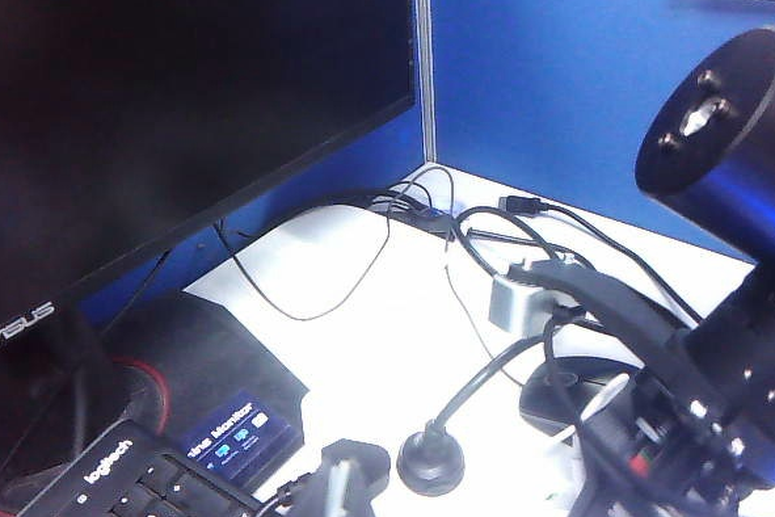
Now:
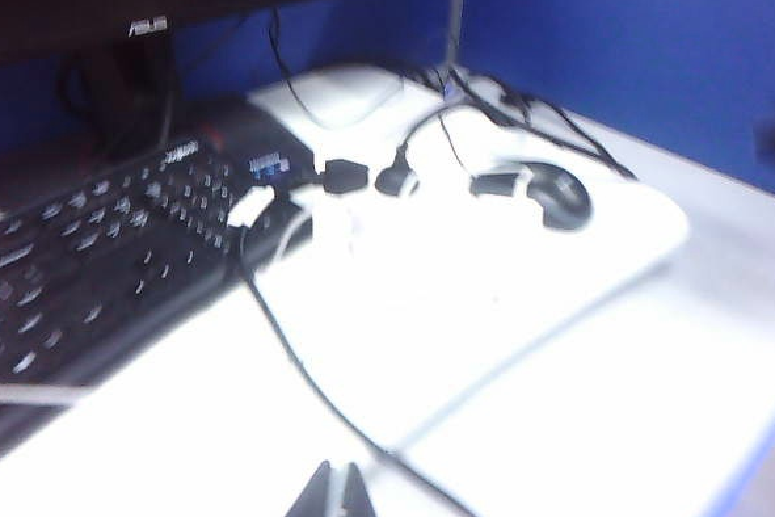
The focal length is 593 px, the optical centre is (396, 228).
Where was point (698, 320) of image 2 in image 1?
out of view
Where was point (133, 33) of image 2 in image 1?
[1, 340]
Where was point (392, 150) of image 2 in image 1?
[398, 349]
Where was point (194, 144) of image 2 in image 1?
[126, 439]
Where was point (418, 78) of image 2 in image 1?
[402, 205]
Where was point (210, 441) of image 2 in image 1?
out of view
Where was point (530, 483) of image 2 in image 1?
out of view
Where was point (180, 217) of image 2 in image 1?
out of view
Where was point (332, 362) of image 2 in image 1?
out of view
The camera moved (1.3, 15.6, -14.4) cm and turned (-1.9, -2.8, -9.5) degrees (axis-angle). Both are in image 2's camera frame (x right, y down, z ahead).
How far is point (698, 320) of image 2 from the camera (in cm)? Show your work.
Same point in image 1: out of view, so can't triangulate
Depth ≈ 48.9 cm
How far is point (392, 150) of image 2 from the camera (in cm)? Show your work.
Same point in image 1: (398, 349)
Lens distortion: small
Corrected for the turn = (398, 349) rotated by (1.9, 2.8, 9.5) degrees = (408, 330)
Shift in y = 330 - 150 = 180 px
Pixels from centre = 330 - 228 = 102 px
Depth = (focal length * move down - pixels from centre * move ahead) / shift = (593 * 15.6 - 102 * (-14.4)) / 180 = (9250.8 - (-1468.8)) / 180 = 10719.6 / 180 = 59.6 cm
